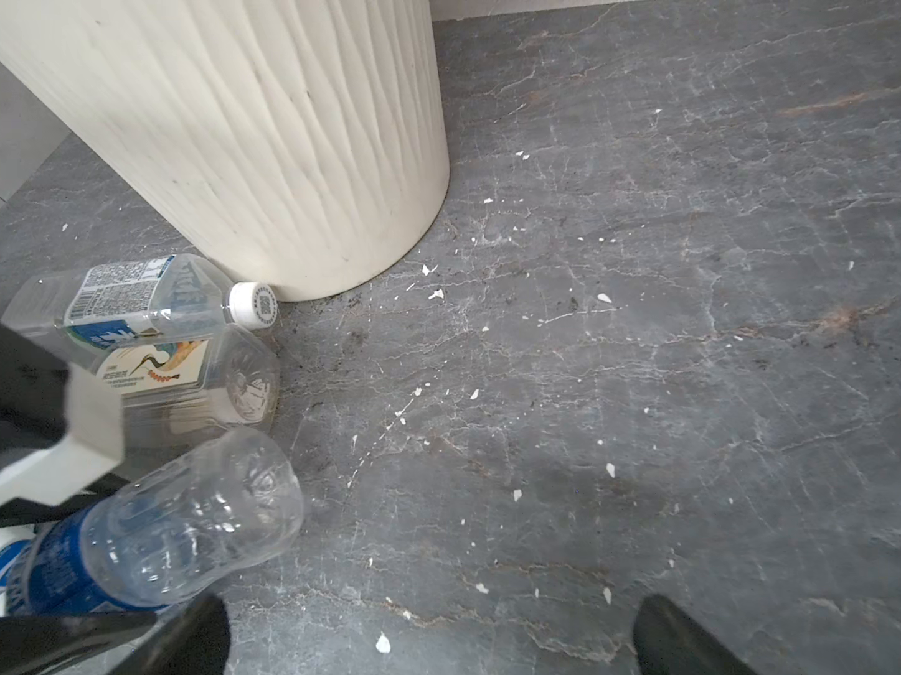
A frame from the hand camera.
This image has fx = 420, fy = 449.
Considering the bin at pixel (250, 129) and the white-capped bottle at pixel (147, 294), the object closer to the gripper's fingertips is the bin.
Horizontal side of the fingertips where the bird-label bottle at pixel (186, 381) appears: left
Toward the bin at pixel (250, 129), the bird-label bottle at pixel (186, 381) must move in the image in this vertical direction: up.
